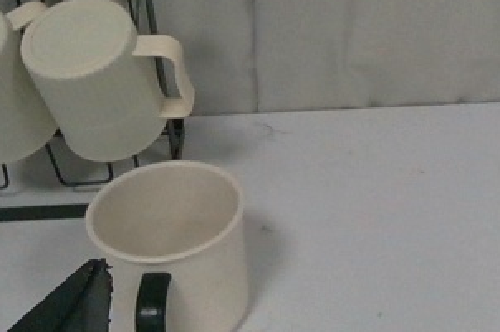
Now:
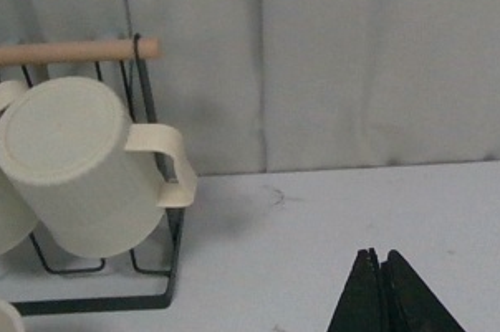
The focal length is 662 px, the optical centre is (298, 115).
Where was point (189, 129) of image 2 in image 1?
[188, 68]
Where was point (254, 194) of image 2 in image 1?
[246, 128]
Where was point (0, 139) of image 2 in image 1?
[26, 44]
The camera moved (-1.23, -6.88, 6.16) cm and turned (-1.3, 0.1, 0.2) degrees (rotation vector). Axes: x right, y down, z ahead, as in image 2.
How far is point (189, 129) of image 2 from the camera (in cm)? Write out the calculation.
Same point in image 1: (188, 68)
Lens distortion: small
Corrected for the turn = (188, 68) rotated by (1.3, -0.1, -0.2) degrees = (186, 53)
Parallax in y = 53 - 129 = -76 px
Pixels from centre = 53 - 115 = -62 px
Depth = (focal length * move down - pixels from centre * move ahead) / parallax = (662 * (-6.88) - (-62) * 6.16) / (-76) = (-4554.56 - (-381.92)) / (-76) = -4172.64 / (-76) = 54.9 cm
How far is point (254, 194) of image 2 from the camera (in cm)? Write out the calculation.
Same point in image 1: (246, 128)
Lens distortion: small
Corrected for the turn = (246, 128) rotated by (1.3, -0.1, -0.2) degrees = (245, 113)
Parallax in y = 113 - 194 = -81 px
Pixels from centre = 113 - 115 = -2 px
Depth = (focal length * move down - pixels from centre * move ahead) / parallax = (662 * (-6.88) - (-2) * 6.16) / (-81) = (-4554.56 - (-12.32)) / (-81) = -4542.24 / (-81) = 56.1 cm
